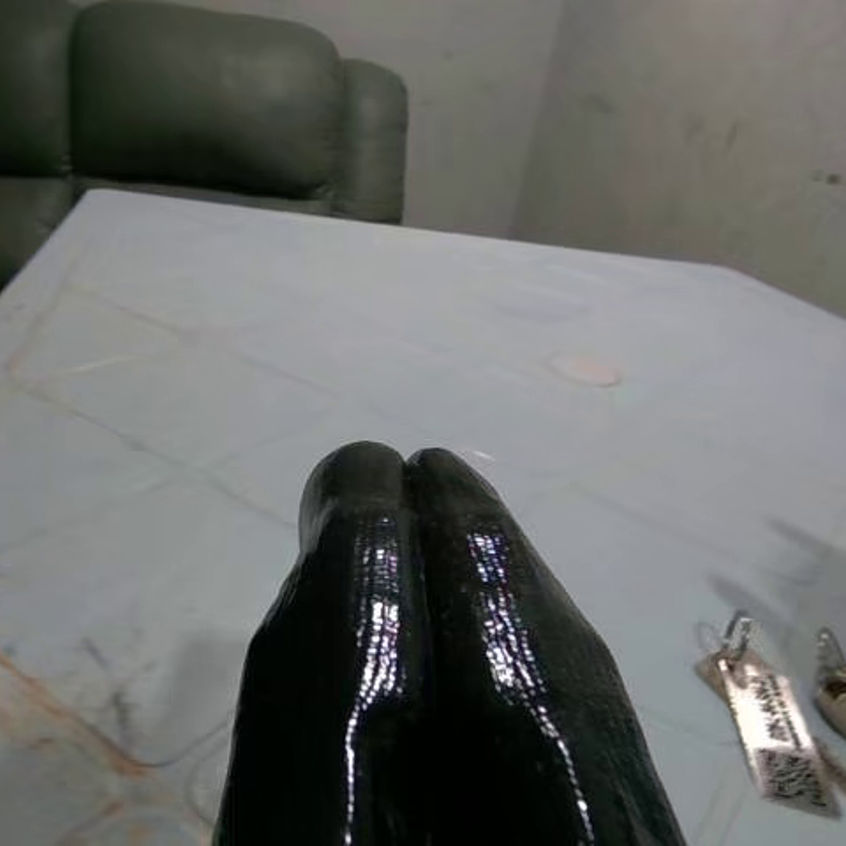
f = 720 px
### What is the distance between the camera and the tag at 785,762? Report lengths in meters.
0.207 m.

### Report the longest visible dimension of the tag at 785,762. Report lengths in meters.
0.053 m.

